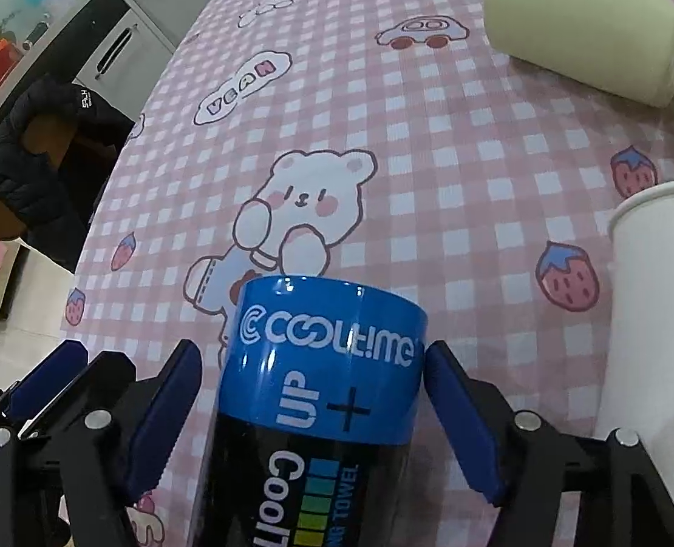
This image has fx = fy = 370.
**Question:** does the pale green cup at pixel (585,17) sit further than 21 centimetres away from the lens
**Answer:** No.

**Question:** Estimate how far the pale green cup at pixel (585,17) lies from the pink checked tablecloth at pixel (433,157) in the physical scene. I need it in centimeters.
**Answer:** 11.0 centimetres.

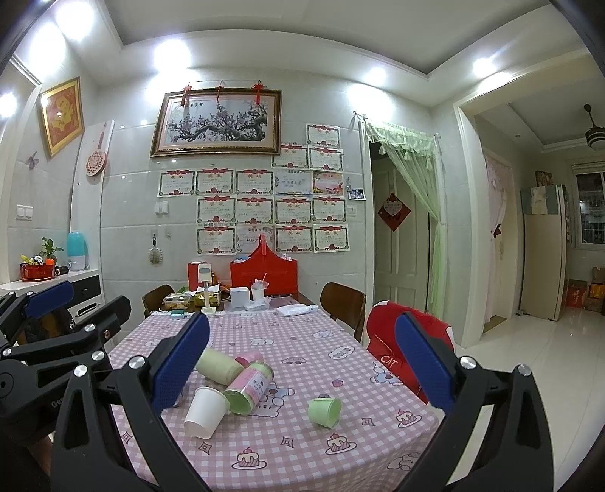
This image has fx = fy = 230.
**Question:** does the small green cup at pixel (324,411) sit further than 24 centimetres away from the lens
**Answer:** Yes.

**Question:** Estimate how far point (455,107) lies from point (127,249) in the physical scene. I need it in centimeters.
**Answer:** 320.1 centimetres.

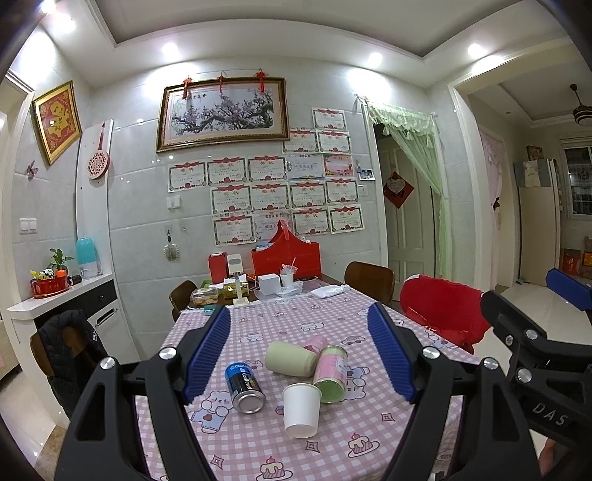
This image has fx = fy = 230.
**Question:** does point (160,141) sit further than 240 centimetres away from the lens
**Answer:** No.

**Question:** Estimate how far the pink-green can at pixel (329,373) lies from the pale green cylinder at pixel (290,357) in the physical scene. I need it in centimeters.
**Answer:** 11.3 centimetres.

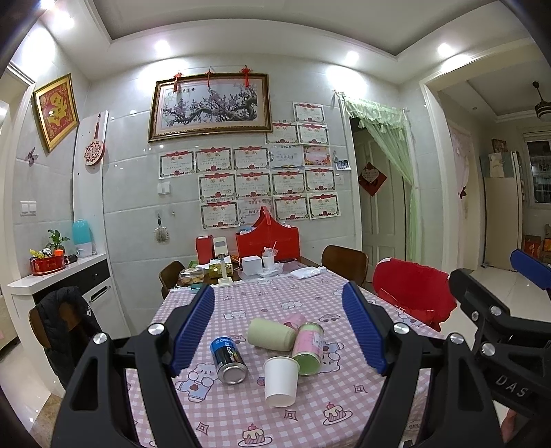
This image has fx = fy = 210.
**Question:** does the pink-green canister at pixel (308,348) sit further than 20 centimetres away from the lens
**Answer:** Yes.

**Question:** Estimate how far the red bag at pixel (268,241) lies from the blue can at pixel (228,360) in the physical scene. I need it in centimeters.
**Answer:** 104.2 centimetres.

